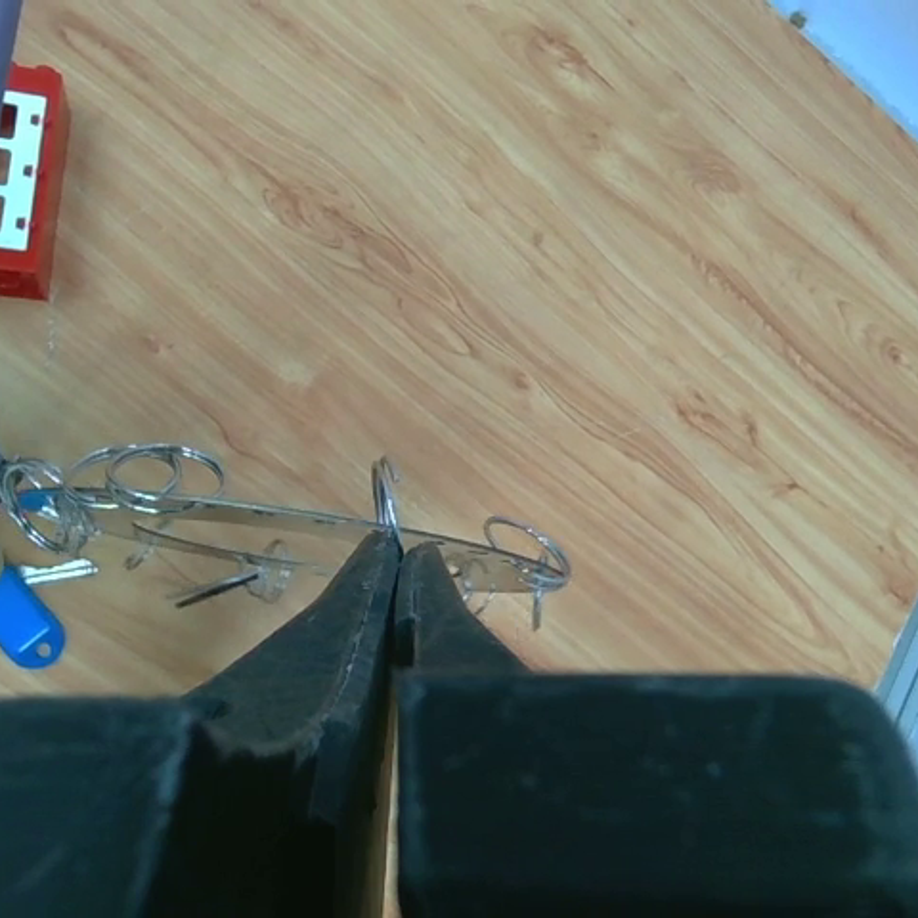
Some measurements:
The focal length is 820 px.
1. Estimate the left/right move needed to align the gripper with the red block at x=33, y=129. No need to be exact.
0.17 m to the left.
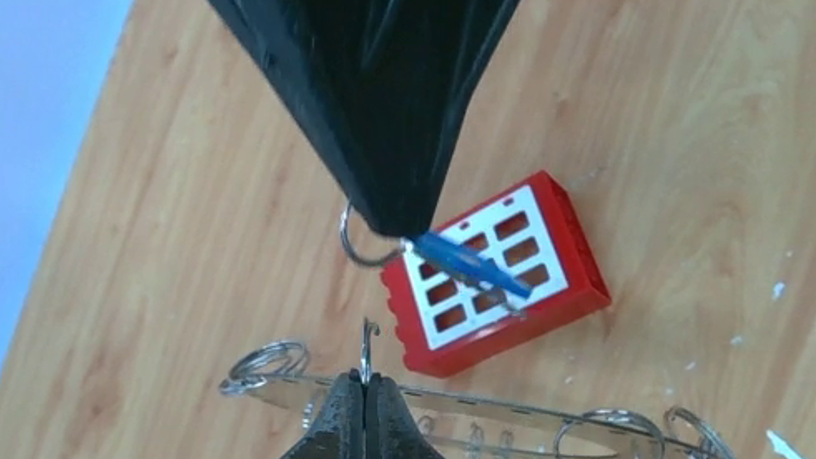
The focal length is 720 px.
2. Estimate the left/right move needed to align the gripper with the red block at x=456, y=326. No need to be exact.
0.04 m to the right.
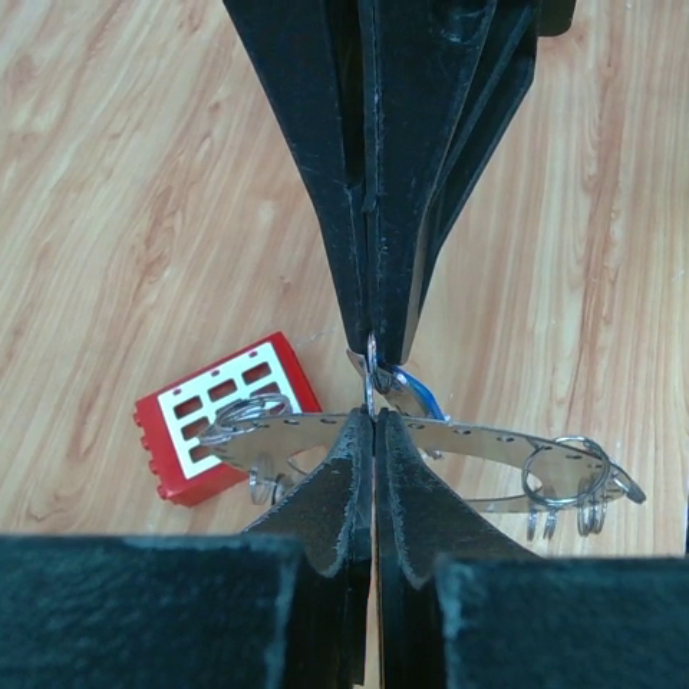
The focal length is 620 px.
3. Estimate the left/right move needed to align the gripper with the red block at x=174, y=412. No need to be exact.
0.12 m to the left.
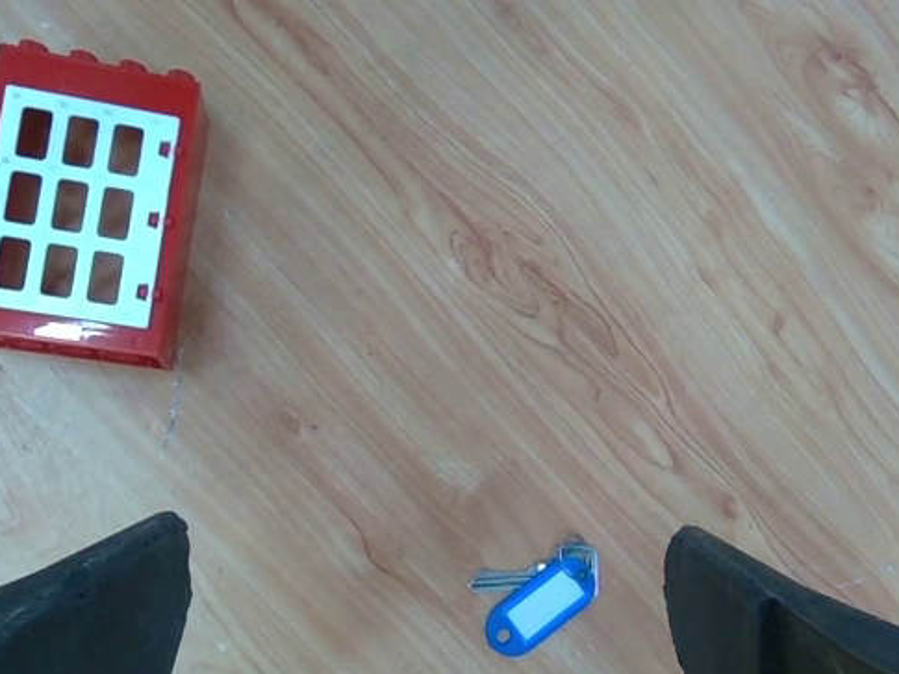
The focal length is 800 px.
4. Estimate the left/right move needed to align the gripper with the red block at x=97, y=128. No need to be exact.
0.11 m to the left.
